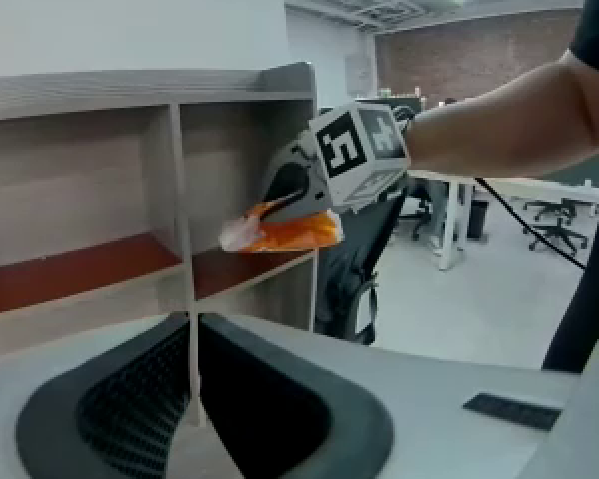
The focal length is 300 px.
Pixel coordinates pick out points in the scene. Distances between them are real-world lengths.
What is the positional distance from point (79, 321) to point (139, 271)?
0.19 metres

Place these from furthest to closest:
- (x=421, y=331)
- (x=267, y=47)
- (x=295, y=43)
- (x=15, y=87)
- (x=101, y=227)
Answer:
(x=295, y=43) > (x=421, y=331) > (x=267, y=47) > (x=101, y=227) > (x=15, y=87)

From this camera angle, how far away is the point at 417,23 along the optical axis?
14.089 ft

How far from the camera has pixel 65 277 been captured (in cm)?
30.9

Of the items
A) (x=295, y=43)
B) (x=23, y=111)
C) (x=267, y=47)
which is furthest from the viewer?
(x=295, y=43)

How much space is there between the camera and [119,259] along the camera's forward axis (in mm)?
370

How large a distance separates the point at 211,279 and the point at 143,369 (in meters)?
0.40

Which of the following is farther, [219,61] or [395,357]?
[219,61]

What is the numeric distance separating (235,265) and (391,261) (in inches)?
94.74

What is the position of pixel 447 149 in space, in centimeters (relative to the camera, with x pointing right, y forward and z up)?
(16.0, 32.0, 8.7)

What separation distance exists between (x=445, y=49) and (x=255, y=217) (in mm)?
5431

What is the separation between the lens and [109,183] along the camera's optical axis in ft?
1.26

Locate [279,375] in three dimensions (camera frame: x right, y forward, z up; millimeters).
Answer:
(-4, 82, -36)

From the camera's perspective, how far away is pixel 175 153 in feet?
1.06

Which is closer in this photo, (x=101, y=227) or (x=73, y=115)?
(x=73, y=115)

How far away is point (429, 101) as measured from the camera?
4.75 m

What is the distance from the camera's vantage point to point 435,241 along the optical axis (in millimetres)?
2916

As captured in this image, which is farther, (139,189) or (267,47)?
(267,47)

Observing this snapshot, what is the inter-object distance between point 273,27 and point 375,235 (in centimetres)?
88.6

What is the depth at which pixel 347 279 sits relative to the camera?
119.0cm

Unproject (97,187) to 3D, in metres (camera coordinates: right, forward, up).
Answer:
(-0.292, 0.373, 0.067)

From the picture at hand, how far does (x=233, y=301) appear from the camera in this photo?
658mm

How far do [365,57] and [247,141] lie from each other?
522.5cm
